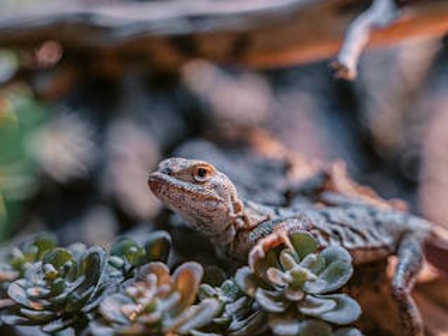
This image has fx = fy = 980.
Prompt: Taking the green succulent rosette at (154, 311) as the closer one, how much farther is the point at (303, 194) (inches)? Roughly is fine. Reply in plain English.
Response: The gap is 7 inches.

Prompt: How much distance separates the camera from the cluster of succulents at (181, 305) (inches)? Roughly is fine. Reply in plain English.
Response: It's about 12 inches away.

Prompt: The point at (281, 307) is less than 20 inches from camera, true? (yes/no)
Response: yes

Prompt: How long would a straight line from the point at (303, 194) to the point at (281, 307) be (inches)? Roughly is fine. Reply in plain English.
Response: Estimated: 6 inches.

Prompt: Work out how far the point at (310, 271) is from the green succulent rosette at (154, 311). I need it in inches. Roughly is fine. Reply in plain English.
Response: They're about 2 inches apart.

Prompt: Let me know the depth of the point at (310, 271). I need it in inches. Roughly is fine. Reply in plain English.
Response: Close to 13 inches.

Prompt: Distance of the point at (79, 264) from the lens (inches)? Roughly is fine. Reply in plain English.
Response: Approximately 13 inches.

